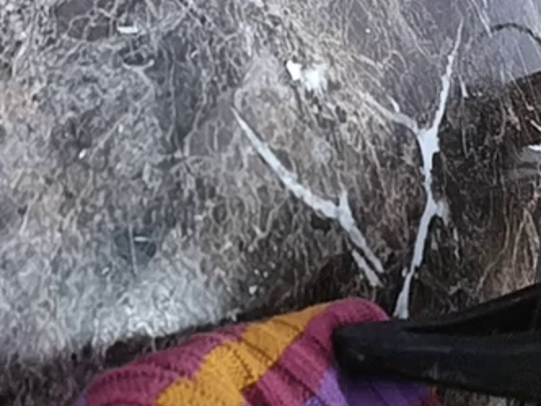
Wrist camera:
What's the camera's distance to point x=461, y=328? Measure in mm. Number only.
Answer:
132
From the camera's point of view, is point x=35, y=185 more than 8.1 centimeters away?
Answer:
Yes.
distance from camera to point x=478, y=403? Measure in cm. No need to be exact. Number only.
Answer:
21
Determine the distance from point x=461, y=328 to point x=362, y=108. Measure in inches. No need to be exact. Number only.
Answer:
3
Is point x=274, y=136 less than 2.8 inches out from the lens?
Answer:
No.
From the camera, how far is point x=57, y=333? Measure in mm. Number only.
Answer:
101
